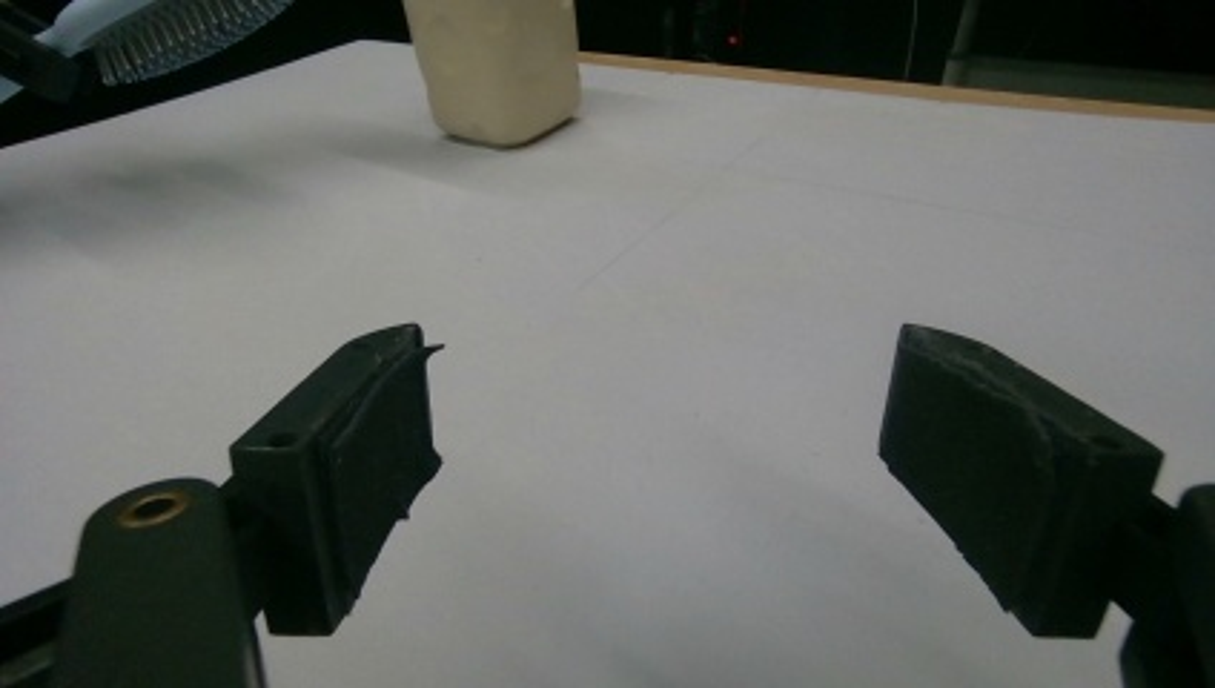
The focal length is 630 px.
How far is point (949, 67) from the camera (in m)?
1.40
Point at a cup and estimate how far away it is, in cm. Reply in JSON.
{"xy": [494, 64], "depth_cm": 35.0}
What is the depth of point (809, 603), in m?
0.15
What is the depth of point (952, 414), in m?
0.08
